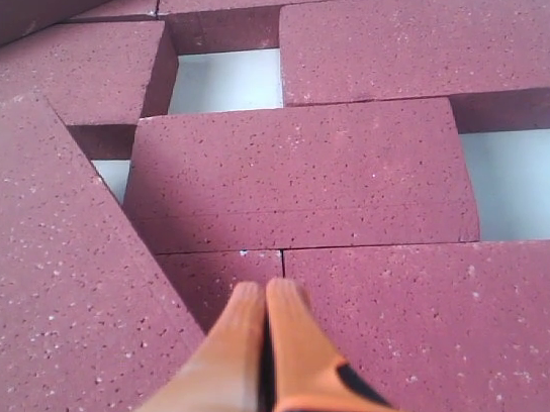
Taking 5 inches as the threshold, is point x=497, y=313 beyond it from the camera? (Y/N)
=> Y
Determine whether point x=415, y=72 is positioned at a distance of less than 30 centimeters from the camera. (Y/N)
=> N
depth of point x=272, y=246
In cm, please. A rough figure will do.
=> 32
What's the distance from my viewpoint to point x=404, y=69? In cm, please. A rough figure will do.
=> 38
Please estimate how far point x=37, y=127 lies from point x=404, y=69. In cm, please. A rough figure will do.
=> 27
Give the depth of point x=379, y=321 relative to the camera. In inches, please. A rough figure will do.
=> 11
